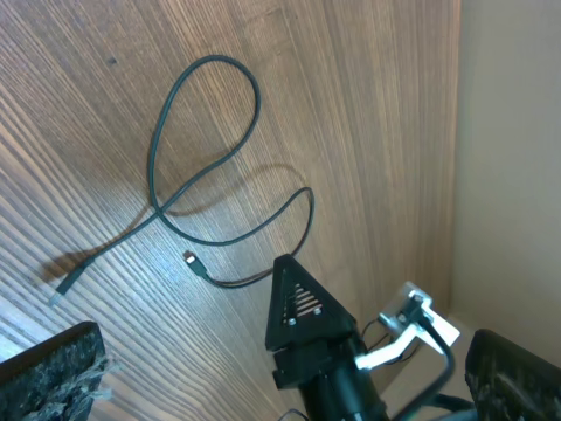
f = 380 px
Pixel (542, 281) is more remote from the camera than pixel (126, 153) by 386 millimetres.
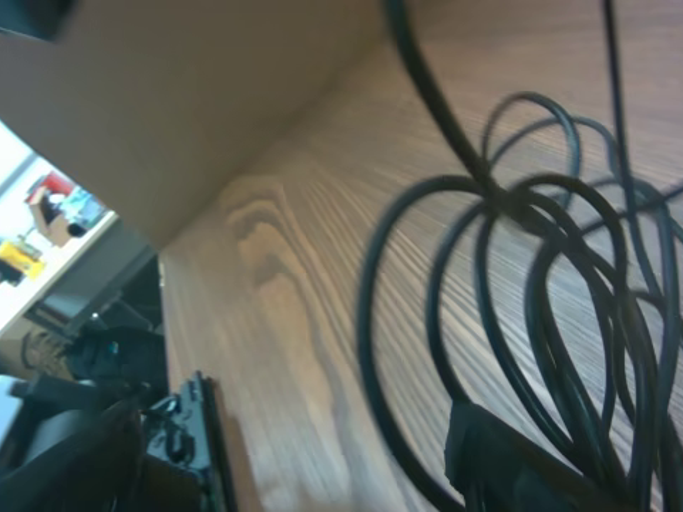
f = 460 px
Pixel (505, 74) is more remote from the camera than pixel (643, 107) by 128 millimetres.
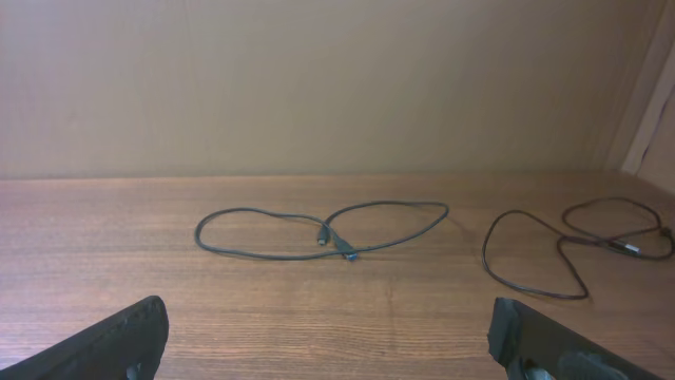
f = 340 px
Pixel (136, 223) is more remote from the camera than pixel (625, 341) by 191 millimetres.
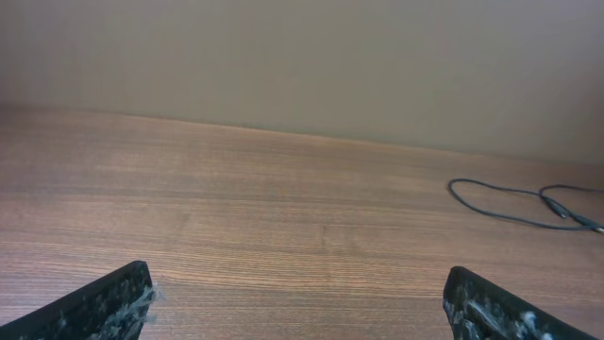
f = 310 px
Pixel (24, 59) is more remote from the camera than pixel (224, 272) by 224 millimetres.
